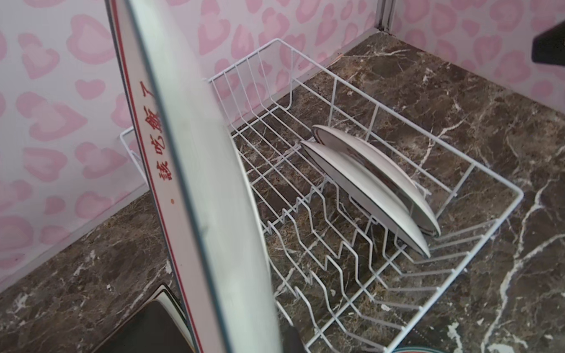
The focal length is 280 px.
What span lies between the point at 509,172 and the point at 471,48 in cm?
32.9

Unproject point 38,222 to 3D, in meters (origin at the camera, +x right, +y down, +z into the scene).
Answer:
(-0.412, 0.073, 0.460)

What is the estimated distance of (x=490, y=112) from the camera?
1.765 ft

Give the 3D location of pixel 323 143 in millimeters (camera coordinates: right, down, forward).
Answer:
(46, -36, 326)

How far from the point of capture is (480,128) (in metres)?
0.521

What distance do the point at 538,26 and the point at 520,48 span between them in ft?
0.145

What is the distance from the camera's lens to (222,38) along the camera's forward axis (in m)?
0.502

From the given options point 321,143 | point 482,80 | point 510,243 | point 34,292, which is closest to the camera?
point 321,143

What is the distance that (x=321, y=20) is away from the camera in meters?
0.634

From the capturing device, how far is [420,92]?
58.7 cm

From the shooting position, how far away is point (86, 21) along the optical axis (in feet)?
1.199

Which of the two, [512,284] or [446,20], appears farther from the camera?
[446,20]

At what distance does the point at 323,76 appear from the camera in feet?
2.130

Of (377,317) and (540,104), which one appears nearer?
(377,317)

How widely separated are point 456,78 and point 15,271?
89.1cm

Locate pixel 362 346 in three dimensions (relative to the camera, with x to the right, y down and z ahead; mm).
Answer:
(99, 199, 352)

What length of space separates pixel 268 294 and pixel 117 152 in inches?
19.88

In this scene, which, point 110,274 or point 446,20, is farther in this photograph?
point 446,20

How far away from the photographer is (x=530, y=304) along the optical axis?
0.361 metres

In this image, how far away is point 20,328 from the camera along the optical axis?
1.333ft

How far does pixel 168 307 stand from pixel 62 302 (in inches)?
7.96

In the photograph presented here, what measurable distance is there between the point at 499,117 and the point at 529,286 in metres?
0.292

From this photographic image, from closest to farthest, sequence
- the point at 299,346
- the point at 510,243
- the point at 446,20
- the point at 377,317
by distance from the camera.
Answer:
the point at 299,346 → the point at 377,317 → the point at 510,243 → the point at 446,20
